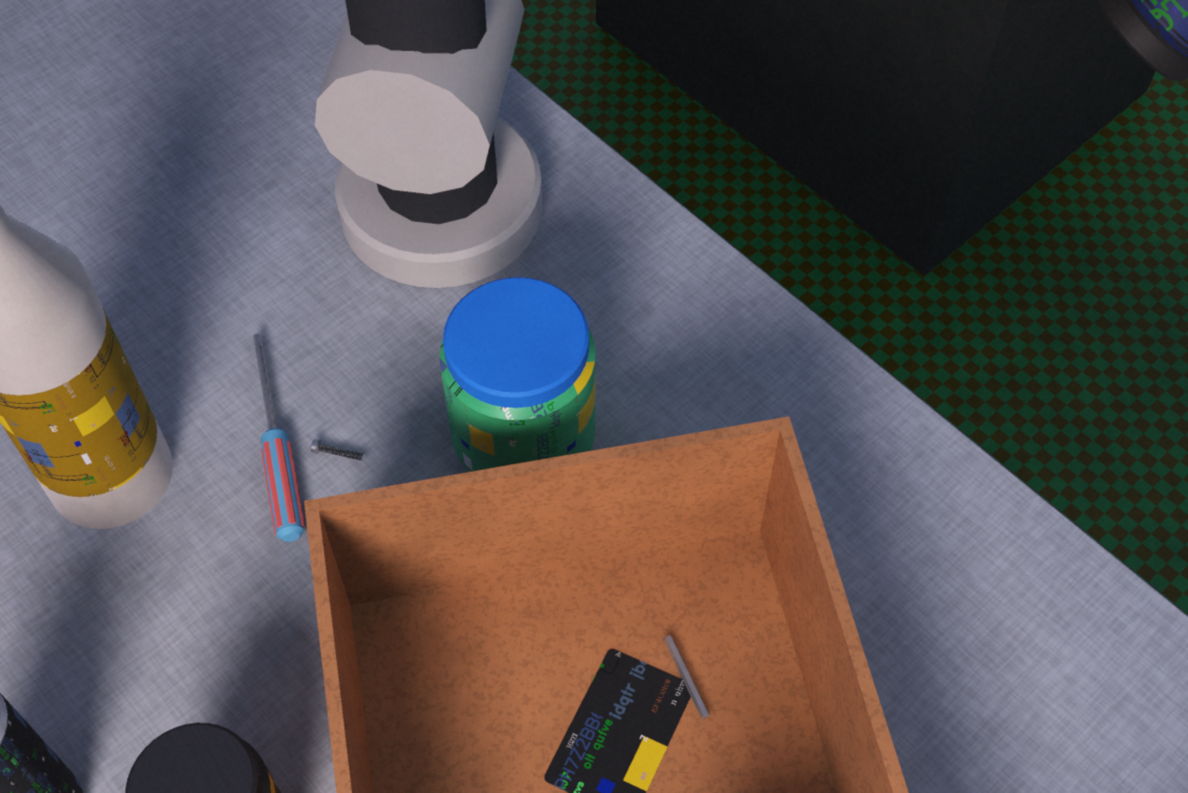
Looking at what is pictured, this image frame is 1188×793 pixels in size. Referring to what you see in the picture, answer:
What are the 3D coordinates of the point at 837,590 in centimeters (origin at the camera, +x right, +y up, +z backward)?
(12.2, -9.7, -75.2)

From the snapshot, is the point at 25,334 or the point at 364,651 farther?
the point at 364,651

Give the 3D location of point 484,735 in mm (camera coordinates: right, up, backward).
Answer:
(-61, -188, -833)

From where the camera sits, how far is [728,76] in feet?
6.891

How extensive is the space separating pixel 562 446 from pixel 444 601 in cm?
11.4

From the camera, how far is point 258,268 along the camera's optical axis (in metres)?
1.011

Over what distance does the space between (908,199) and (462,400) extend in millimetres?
1234

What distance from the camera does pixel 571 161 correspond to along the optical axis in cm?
106.1

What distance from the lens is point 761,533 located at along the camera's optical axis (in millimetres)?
898

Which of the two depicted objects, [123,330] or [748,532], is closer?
[748,532]

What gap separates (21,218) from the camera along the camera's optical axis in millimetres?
1034

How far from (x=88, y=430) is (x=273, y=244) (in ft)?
0.791

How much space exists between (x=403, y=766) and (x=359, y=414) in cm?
23.2

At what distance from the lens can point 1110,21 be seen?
0.773 meters

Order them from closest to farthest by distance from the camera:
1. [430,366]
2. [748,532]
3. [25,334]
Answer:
[25,334], [748,532], [430,366]

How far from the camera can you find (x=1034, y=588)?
2.900 ft

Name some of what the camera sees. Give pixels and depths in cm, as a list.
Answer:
- bolt (335,450): 92.7 cm
- screwdriver (278,465): 91.0 cm

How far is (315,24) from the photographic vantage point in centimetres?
113.4
